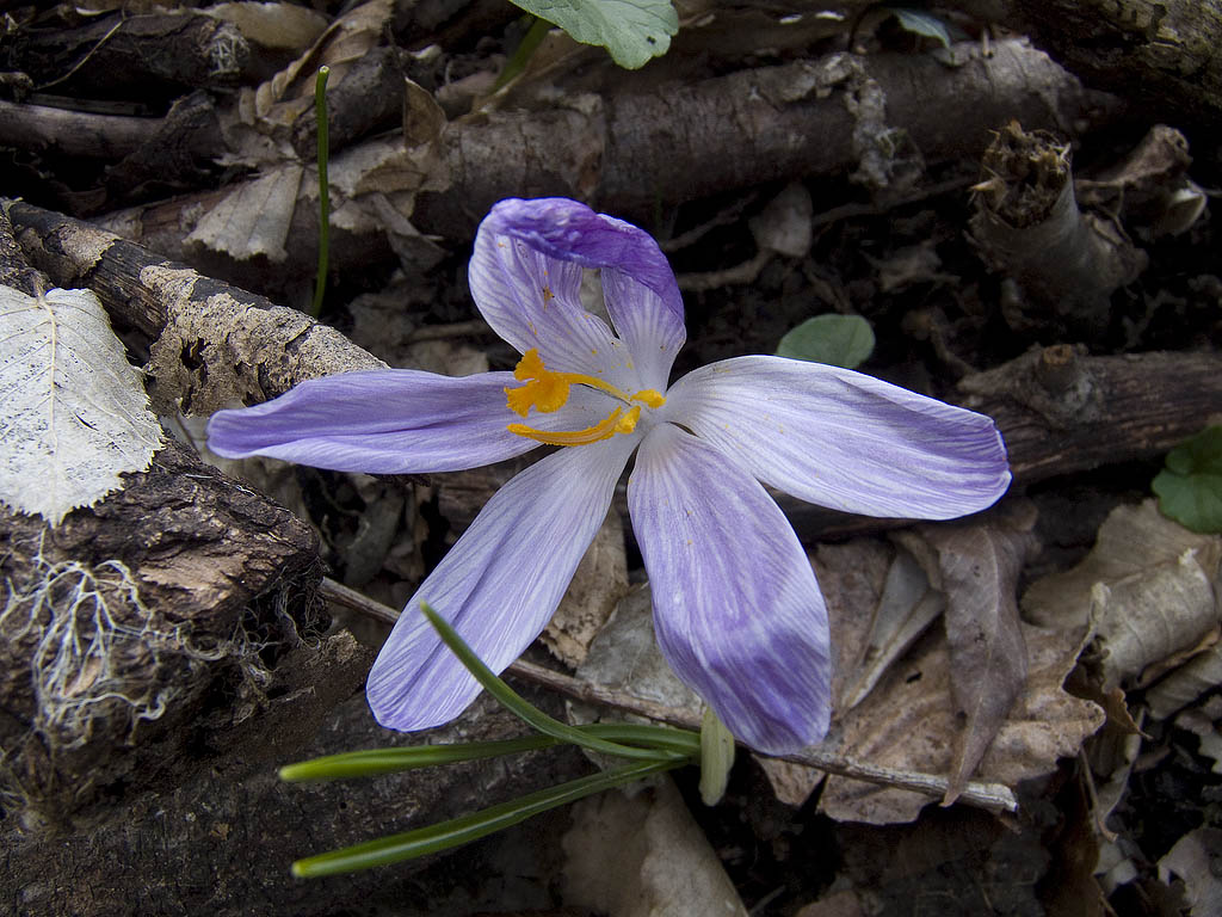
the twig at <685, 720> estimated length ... 8.3 cm
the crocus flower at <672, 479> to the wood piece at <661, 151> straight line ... 6.2 cm
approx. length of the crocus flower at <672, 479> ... 7.3 cm
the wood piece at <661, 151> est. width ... 1.5 cm
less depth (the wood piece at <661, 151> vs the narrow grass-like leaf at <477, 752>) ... the narrow grass-like leaf
